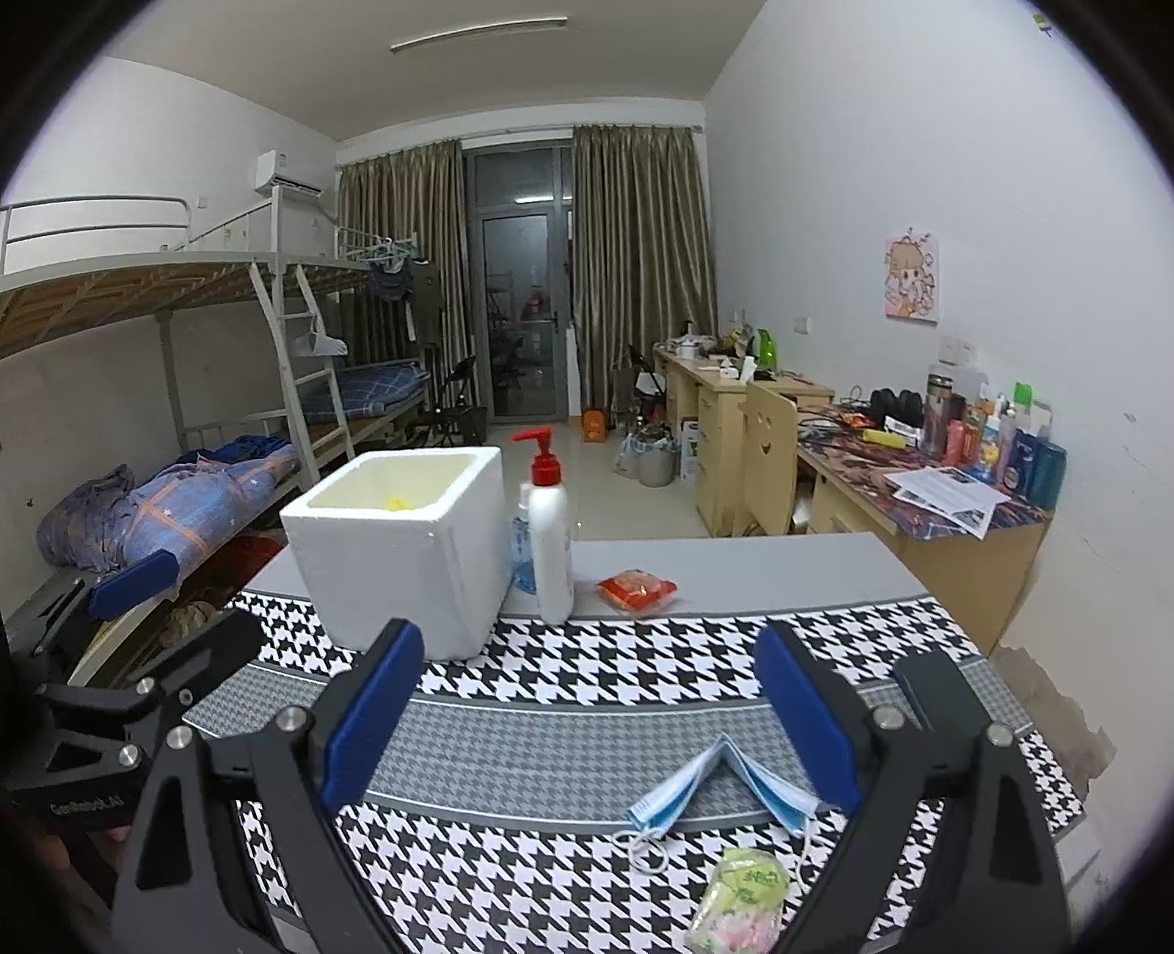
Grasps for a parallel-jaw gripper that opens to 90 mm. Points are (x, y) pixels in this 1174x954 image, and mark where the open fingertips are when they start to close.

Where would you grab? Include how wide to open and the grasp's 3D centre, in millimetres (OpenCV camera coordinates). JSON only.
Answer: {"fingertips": [[747, 829], [781, 765]], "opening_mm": 61, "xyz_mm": [124, 206, 247]}

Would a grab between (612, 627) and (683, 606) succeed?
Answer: No

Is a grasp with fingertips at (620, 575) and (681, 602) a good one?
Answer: Yes

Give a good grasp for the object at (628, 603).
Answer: [[613, 614], [684, 598]]

